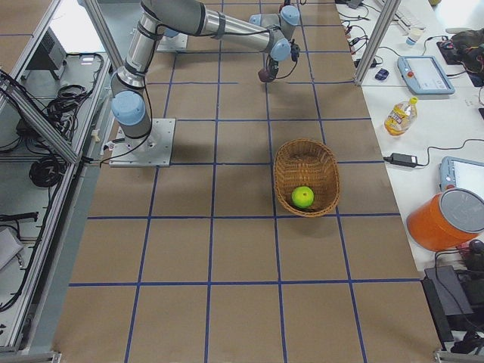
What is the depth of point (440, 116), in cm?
140.0
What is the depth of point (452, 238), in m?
0.94
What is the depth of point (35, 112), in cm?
158.9
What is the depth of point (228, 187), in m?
1.12
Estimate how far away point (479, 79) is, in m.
1.77
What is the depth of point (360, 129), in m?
1.26
